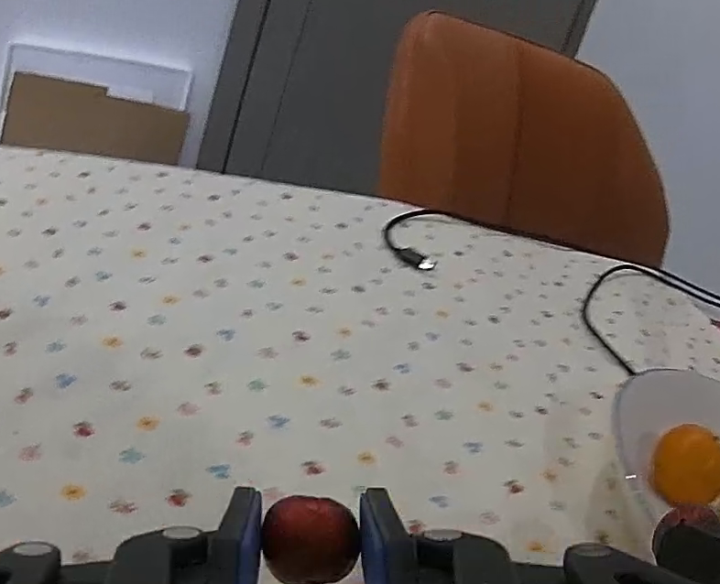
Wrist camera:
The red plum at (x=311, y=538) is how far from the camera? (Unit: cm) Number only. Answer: 12.5
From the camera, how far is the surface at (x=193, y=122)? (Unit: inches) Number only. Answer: 63.3
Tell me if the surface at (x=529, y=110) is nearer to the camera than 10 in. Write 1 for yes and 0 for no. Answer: 0
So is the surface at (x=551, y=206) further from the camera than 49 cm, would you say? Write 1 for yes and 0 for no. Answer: 1
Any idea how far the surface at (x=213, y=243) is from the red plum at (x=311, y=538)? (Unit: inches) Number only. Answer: 11.1
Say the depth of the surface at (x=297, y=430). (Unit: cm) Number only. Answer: 27.2
